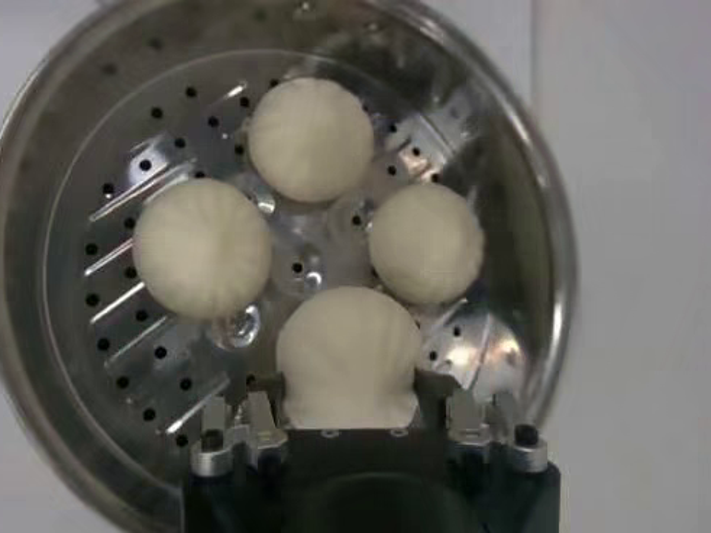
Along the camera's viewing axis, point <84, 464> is 18.8 centimeters out.
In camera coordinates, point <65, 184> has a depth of 25.5 centimeters.
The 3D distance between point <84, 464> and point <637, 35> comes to 65.4 centimeters.
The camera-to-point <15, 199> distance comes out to 19.6 centimeters.
